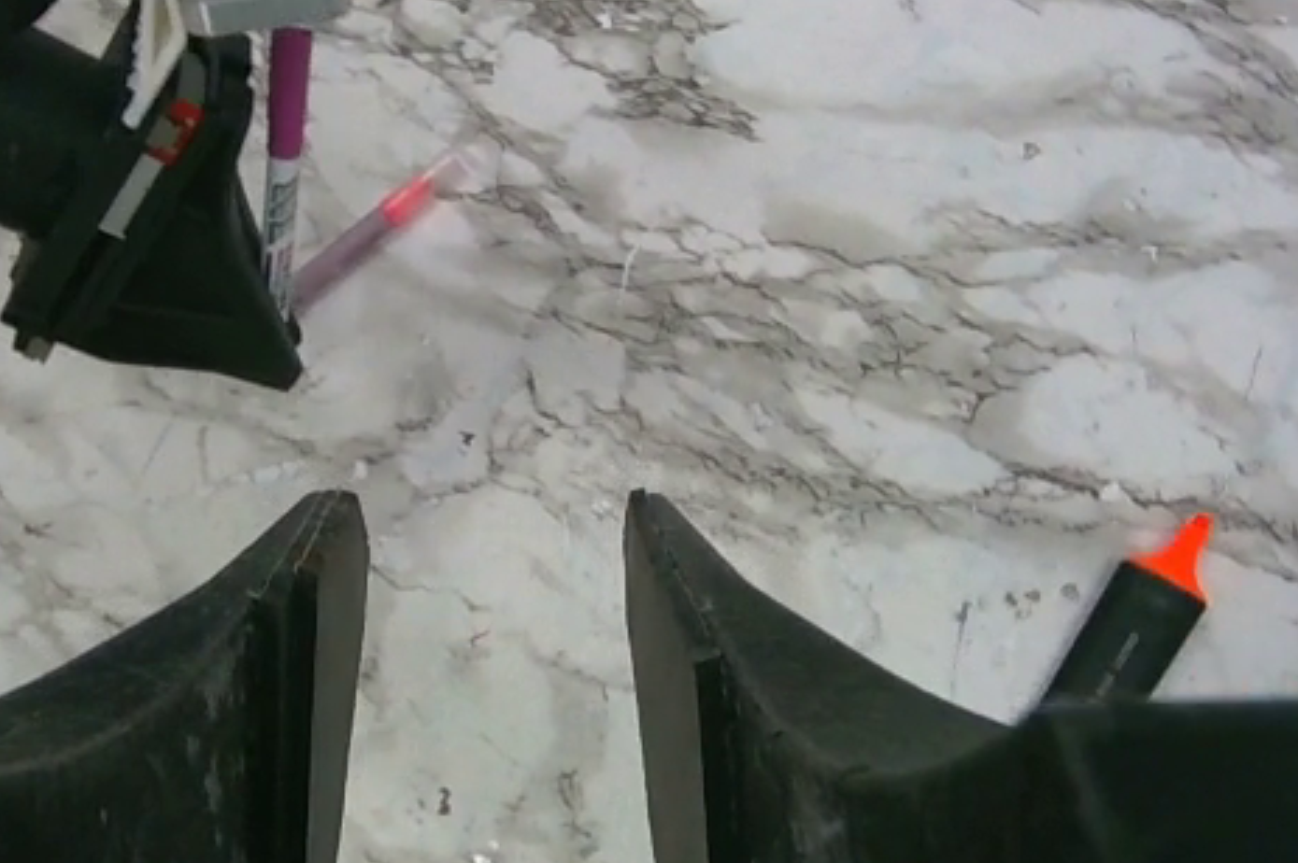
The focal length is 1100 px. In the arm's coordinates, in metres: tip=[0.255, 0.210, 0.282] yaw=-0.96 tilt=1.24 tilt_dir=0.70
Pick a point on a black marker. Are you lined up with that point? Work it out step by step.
Black marker: pixel (1145, 617)
Spot straight below the gripper: (707, 685)
Offset right in the picture ~ 0.142 m
Offset up in the picture ~ 0.014 m
Picture right, in the arm's axes = (cos(yaw), sin(yaw)) = (cos(-0.96), sin(-0.96)) = (0.574, -0.819)
Picture up, in the arm's axes = (-sin(yaw), cos(yaw)) = (0.819, 0.574)
Move = offset right * picture right + offset up * picture up = 0.142 * (0.574, -0.819) + 0.014 * (0.819, 0.574) = (0.093, -0.108) m
Target = tip + move = (0.255, 0.210) + (0.093, -0.108) = (0.348, 0.102) m
Distance to move = sqrt(0.093**2 + (-0.108)**2) = 0.143 m
Lined up (within 0.02 m)? 0.143 >= 0.02, so no
